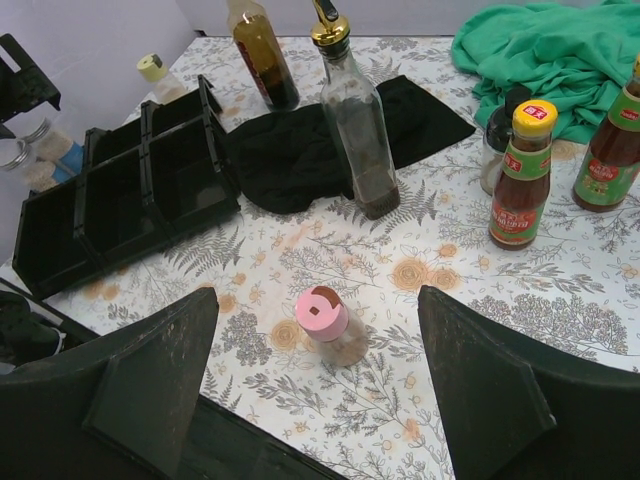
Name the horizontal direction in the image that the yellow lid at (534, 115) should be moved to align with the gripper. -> Left
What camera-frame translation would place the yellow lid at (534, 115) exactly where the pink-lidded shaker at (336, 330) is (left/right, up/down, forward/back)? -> 16.0 cm left, then 18.9 cm down, then 6.0 cm forward
